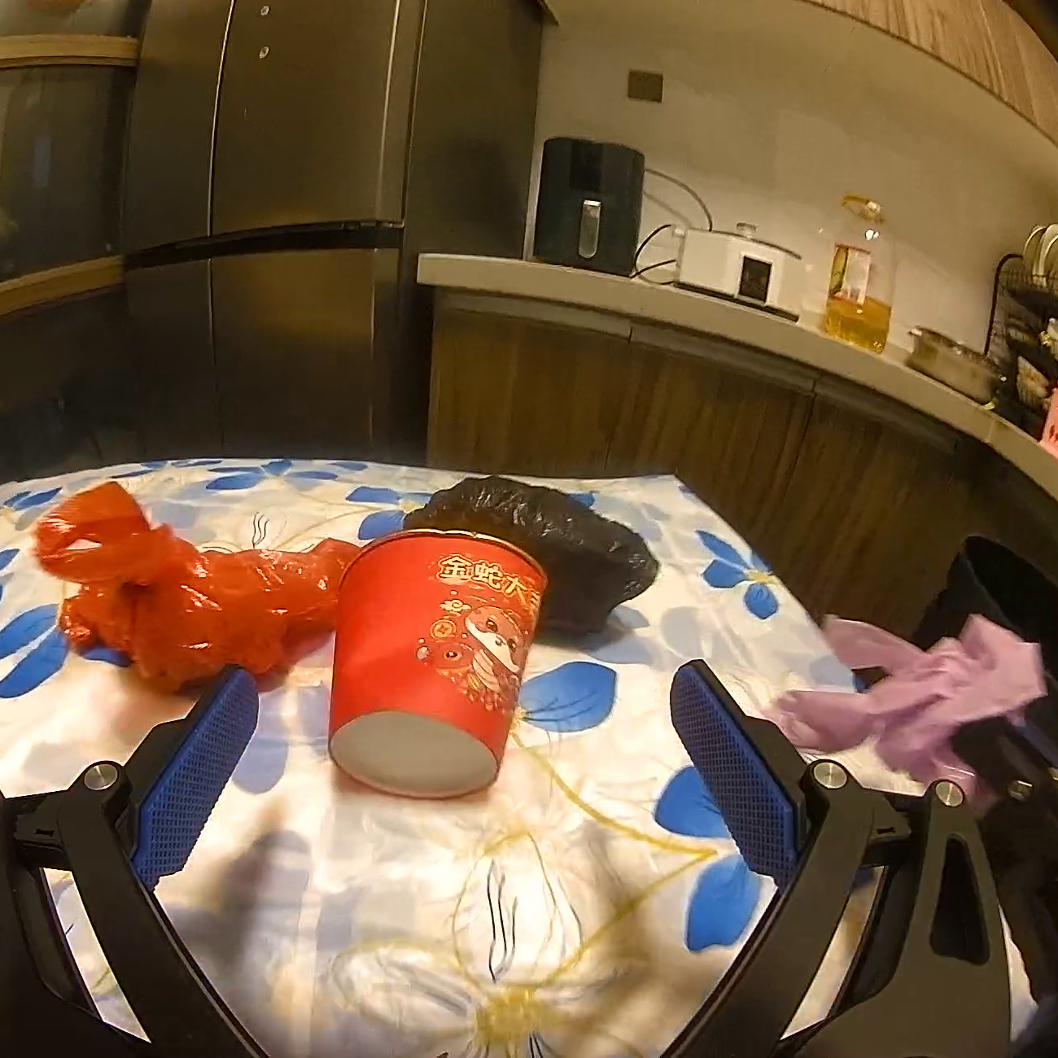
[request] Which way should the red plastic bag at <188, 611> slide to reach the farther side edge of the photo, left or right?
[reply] right
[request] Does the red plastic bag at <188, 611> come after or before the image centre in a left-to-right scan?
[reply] before
